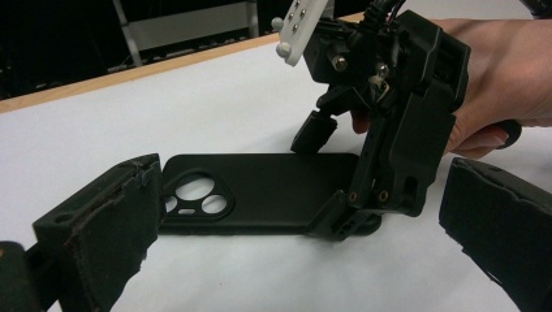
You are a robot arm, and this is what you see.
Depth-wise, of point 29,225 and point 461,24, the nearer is point 461,24.
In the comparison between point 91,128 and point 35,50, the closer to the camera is point 91,128.
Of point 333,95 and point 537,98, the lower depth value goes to point 537,98.
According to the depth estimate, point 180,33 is 1.635 metres from the camera.
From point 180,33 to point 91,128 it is 1.548 metres.
